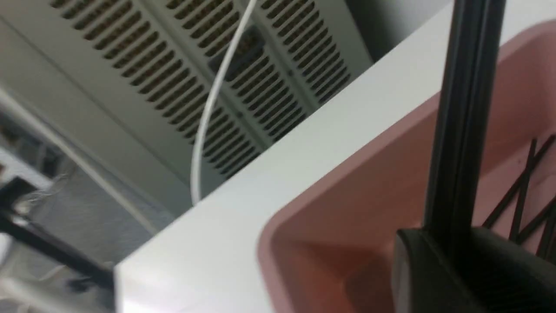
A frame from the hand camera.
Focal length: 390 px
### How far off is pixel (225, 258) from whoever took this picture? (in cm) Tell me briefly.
From the lens, pixel (225, 258) is about 47.7 cm away.

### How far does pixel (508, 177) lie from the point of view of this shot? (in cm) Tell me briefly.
In this image, the depth of pixel (508, 177) is roughly 35.0 cm.

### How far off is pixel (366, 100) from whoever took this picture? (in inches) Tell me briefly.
Relative to the camera, pixel (366, 100) sits at a depth of 20.5 in.

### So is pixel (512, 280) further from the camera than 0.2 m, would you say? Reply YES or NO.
NO

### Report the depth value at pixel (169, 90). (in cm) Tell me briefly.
Pixel (169, 90) is at a depth of 74.7 cm.

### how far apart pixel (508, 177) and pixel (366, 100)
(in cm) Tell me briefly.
Measured point to point, pixel (508, 177) and pixel (366, 100) are 21.6 cm apart.

